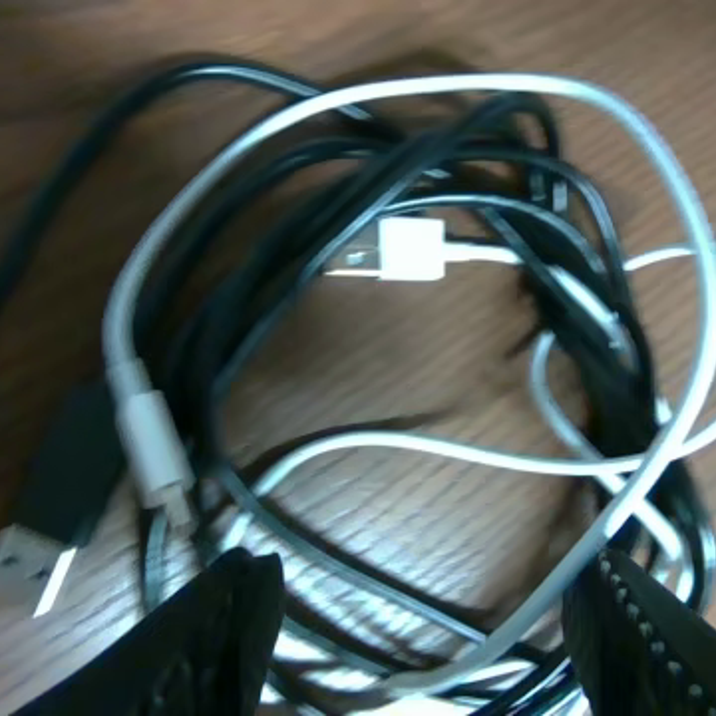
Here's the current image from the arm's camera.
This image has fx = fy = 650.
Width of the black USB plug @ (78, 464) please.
Approximately 1.3 centimeters
